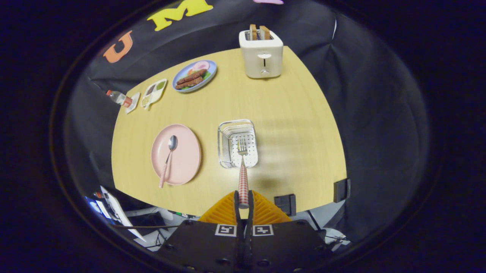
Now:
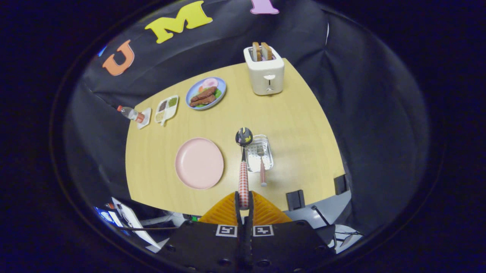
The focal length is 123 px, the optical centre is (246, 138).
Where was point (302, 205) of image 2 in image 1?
[292, 212]
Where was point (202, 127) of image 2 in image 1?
[184, 111]
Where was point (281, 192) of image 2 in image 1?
[269, 195]
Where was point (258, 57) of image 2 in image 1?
[253, 37]
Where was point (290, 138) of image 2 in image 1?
[284, 128]
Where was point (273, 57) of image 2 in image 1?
[271, 38]
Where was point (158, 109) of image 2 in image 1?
[146, 93]
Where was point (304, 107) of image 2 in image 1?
[304, 95]
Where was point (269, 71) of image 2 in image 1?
[264, 50]
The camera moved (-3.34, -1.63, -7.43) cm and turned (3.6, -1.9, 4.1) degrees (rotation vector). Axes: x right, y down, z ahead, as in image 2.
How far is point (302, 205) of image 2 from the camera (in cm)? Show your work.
In image 1: (292, 212)
Lens distortion: too large to triangulate
Estimated depth ≈ 29.0 cm
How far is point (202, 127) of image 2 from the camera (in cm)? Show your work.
In image 1: (184, 111)
Lens distortion: too large to triangulate
Estimated depth ≈ 46.9 cm
